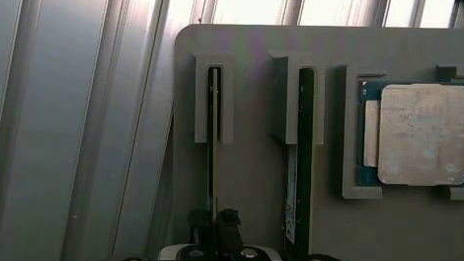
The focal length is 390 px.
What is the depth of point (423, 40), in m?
0.176
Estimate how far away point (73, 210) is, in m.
0.185
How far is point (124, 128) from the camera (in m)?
0.183
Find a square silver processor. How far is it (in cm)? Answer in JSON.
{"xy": [426, 141], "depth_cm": 16.3}
